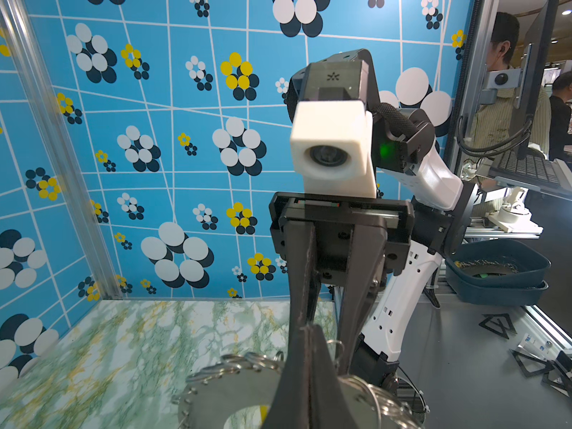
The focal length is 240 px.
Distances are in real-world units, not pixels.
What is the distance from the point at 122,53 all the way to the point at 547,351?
1.200 meters

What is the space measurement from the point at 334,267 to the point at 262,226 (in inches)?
21.94

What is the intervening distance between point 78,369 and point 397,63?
38.62 inches

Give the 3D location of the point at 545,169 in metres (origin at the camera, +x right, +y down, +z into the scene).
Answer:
(0.654, -0.105, 0.538)

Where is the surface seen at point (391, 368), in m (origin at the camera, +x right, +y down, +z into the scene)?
(0.183, 0.247, 0.412)

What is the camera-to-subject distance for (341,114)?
0.324 ft

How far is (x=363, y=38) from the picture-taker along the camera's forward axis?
50.8 cm

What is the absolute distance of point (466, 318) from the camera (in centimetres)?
64.0

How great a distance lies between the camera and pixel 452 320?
2.104 feet

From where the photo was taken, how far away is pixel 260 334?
0.653m

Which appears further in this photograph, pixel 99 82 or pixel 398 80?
pixel 99 82

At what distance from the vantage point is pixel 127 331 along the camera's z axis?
68.9cm

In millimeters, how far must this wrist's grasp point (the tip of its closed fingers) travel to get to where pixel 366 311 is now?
65

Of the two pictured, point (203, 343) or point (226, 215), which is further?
point (226, 215)

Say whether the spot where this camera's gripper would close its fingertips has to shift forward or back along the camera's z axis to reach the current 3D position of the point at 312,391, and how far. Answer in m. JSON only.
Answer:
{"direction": "back", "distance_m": 0.031}

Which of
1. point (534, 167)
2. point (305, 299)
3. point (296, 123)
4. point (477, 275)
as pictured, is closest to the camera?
point (296, 123)

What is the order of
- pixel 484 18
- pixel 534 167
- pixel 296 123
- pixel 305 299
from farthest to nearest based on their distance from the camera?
1. pixel 534 167
2. pixel 484 18
3. pixel 305 299
4. pixel 296 123

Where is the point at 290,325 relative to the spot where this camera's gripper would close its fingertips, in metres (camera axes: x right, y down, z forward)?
(-0.005, 0.012, 0.040)

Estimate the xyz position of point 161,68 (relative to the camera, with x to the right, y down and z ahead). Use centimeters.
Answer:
(-29.1, -32.3, 57.2)

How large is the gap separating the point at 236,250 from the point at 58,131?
20.46 inches

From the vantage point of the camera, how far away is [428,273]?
40.3cm

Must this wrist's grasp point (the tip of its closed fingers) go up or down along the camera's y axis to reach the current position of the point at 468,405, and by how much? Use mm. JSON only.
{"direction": "down", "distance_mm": 314}

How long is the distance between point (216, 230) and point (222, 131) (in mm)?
278

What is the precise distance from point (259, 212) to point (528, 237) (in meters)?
1.158

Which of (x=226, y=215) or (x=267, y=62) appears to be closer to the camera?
(x=267, y=62)

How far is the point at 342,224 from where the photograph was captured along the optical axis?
0.519ft

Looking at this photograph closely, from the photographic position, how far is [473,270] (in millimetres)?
720
